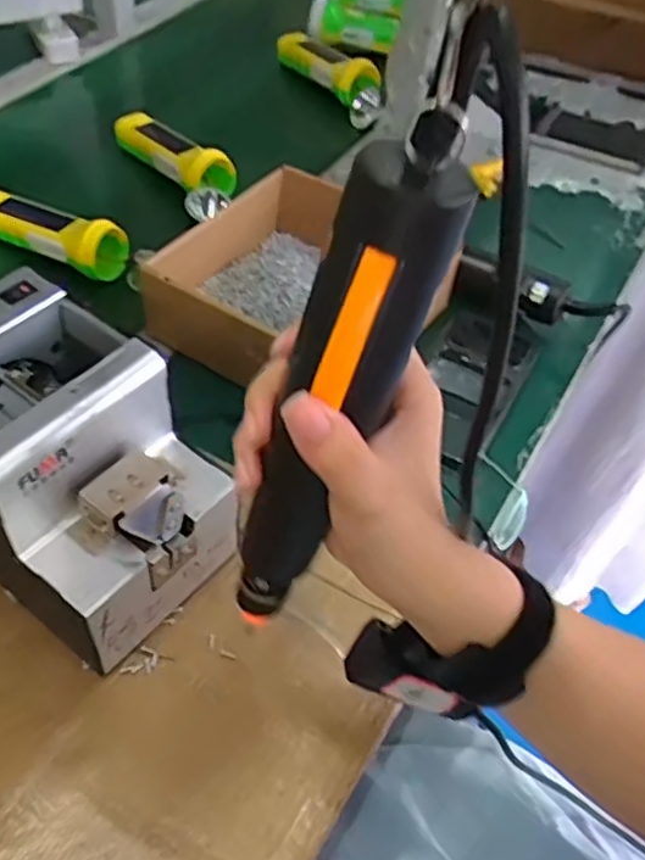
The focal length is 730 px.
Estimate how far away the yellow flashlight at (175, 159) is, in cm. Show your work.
Edges: (113, 127), (236, 187)
True span parallel to the image plane: about 14.5 cm
Span in the image = sqrt((236 - 113)^2 + (187 - 127)^2) = 137 px
Distance = focal length * true span / span in the image = 730 * 14.5 / 137 = 77.3 cm
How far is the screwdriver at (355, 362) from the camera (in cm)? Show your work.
Edges: (440, 112), (250, 619)
True span parallel to the image plane: about 21.0 cm
Span in the image = sqrt((440 - 250)^2 + (619 - 112)^2) = 541 px
Distance = focal length * true span / span in the image = 730 * 21.0 / 541 = 28.3 cm
